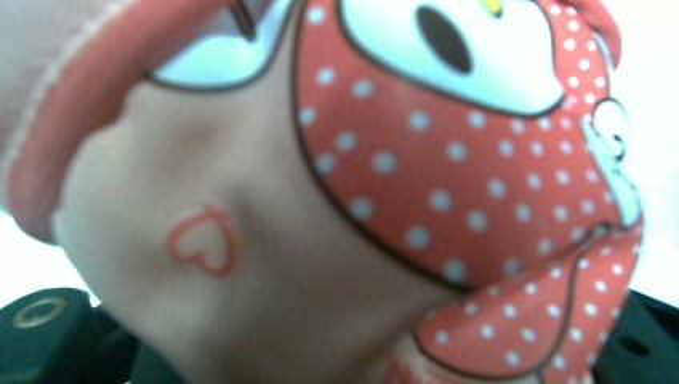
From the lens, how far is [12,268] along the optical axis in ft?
0.885

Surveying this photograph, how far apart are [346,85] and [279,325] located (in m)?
0.040

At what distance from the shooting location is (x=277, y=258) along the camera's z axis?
5.5 cm

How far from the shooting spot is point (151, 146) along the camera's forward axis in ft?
0.185

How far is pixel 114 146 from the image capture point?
0.187ft

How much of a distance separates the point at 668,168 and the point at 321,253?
16.50 inches

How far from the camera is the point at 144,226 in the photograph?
0.187 ft

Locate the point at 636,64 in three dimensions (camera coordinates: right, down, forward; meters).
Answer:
(0.310, -0.133, 0.360)

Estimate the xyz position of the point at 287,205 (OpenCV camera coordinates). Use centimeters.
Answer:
(-0.8, 0.2, 5.4)

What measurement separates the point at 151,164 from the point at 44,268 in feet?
0.990

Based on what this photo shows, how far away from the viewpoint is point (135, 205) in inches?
2.24

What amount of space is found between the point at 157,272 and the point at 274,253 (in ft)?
0.068

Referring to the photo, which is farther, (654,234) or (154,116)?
(654,234)

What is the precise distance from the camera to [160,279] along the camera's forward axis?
5.8 centimetres

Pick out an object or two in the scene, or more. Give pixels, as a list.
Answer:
- glove [337, 199]

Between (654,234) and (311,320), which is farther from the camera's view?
(654,234)

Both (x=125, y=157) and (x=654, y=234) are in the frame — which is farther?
(x=654, y=234)

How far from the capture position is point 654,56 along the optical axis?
36.5 cm
